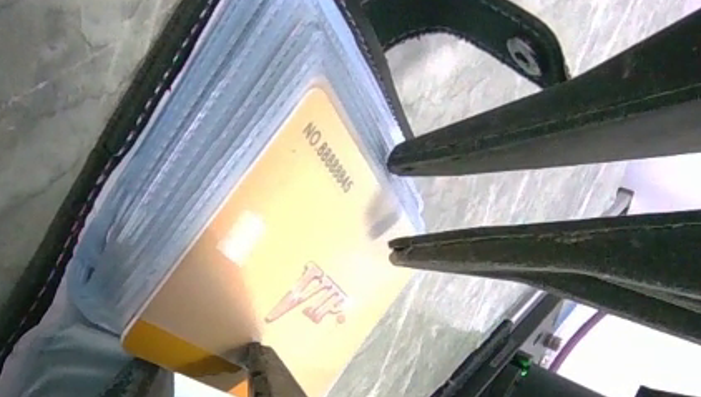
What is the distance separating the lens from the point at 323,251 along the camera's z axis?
0.146 meters

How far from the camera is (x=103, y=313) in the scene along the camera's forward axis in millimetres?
119

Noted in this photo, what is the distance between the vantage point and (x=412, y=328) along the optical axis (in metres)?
0.287

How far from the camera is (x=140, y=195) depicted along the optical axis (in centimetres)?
11.7

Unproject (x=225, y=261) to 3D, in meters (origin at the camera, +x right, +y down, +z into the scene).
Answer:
(-0.022, 0.011, 0.122)

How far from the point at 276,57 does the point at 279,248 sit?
1.36 inches

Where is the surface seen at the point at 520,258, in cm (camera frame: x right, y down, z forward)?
(3.0, 1.1, 13.4)

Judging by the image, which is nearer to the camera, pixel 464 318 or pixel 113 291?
pixel 113 291

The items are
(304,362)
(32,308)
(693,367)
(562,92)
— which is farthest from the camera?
(693,367)

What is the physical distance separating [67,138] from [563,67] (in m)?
0.100

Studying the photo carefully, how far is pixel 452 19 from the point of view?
0.165 meters

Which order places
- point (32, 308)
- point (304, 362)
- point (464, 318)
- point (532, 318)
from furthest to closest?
1. point (532, 318)
2. point (464, 318)
3. point (304, 362)
4. point (32, 308)

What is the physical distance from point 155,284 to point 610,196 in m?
0.526

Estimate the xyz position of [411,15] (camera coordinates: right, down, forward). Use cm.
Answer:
(1.3, -4.1, 17.1)

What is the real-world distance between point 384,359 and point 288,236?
0.495 ft

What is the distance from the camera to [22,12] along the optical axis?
9.6cm

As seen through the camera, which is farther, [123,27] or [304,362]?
[304,362]

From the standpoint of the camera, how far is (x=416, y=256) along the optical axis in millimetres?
148

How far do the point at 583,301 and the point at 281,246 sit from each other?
0.219ft

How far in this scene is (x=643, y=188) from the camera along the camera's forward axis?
2.170ft

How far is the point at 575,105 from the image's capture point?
0.130 m

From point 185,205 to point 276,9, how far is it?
0.039 metres

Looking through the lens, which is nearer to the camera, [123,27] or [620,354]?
[123,27]
